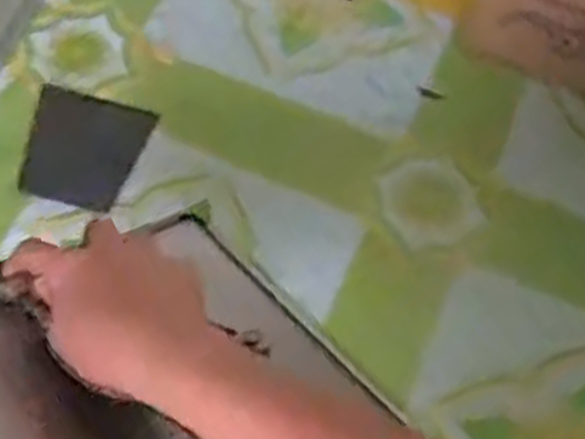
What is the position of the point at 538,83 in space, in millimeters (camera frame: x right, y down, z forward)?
(201, -112, 771)

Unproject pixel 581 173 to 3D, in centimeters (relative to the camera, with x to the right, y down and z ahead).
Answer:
(23.5, -3.8, 77.0)

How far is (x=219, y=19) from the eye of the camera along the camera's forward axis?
803mm

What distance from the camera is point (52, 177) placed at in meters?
0.689

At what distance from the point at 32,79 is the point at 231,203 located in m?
0.195

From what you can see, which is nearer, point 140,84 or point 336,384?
point 336,384

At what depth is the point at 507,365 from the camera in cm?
64.9

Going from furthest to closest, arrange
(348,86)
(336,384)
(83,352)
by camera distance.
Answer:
1. (348,86)
2. (336,384)
3. (83,352)

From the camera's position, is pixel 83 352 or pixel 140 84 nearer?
pixel 83 352

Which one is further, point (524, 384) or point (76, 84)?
point (76, 84)

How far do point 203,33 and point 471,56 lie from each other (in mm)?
231

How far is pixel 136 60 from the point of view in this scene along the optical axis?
75.2 cm

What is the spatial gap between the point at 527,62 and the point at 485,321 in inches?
9.33

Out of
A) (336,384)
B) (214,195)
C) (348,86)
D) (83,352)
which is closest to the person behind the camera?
(83,352)

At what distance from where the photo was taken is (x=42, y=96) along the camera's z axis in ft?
2.371

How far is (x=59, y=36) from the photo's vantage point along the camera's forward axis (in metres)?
0.765

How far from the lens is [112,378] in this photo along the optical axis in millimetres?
466

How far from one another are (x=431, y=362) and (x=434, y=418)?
38mm

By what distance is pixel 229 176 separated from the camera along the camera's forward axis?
70.5 centimetres

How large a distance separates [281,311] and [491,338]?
146 millimetres

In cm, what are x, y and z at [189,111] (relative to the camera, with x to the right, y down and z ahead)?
(-8.1, -8.5, 72.2)

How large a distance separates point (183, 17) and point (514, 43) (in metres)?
0.284

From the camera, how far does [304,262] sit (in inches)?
27.36
